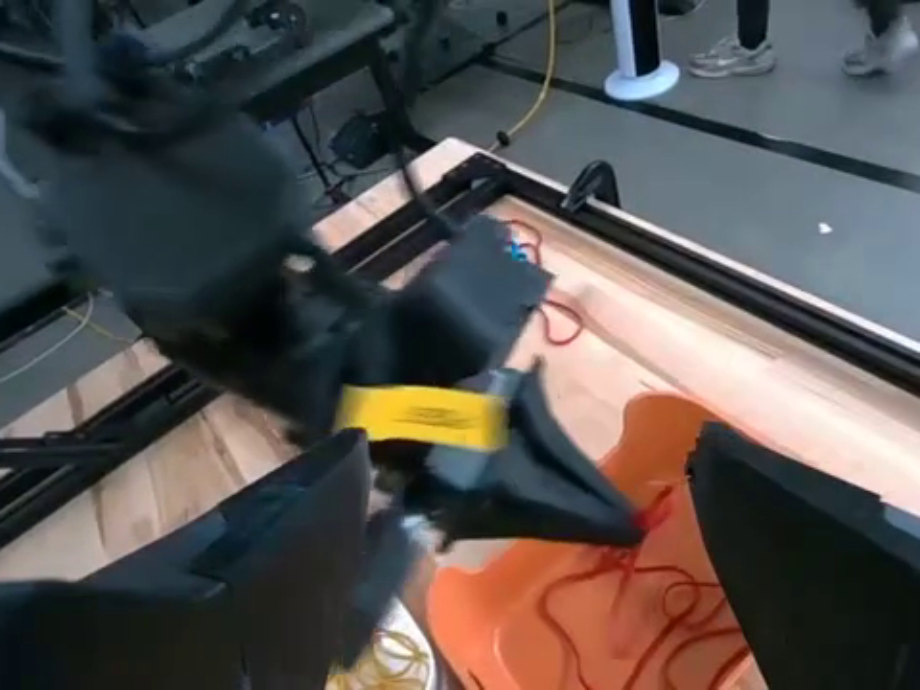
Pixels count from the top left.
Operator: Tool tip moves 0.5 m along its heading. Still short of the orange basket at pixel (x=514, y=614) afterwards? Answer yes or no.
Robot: no
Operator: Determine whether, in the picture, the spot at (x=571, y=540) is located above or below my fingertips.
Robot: The spot at (x=571, y=540) appears below the fingertips in the picture.
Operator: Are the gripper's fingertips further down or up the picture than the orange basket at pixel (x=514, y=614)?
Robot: The gripper's fingertips are further up in the picture.
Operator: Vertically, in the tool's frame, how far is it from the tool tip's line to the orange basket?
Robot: Around 0.246 m down, I think.
